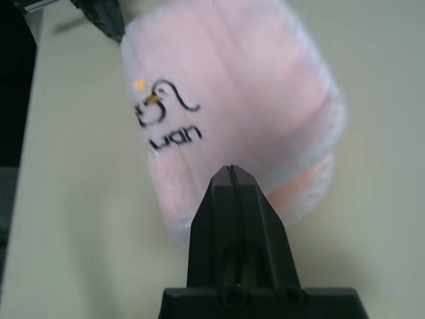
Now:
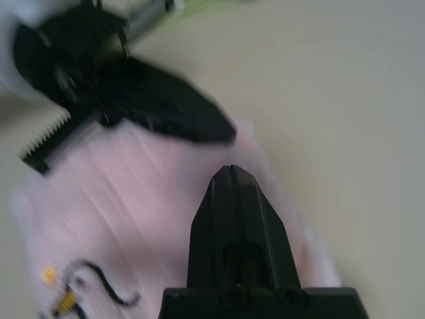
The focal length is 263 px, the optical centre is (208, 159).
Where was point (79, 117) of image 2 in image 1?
out of view
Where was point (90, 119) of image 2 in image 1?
out of view
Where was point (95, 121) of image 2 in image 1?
out of view
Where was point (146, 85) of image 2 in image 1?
out of view
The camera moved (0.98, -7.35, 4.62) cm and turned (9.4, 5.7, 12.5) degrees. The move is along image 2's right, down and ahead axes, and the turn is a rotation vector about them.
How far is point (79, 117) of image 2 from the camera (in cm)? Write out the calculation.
In image 1: out of view, so can't triangulate
Depth ~ 13.2 cm
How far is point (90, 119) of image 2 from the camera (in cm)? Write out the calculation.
In image 1: out of view, so can't triangulate
Depth ~ 13.3 cm
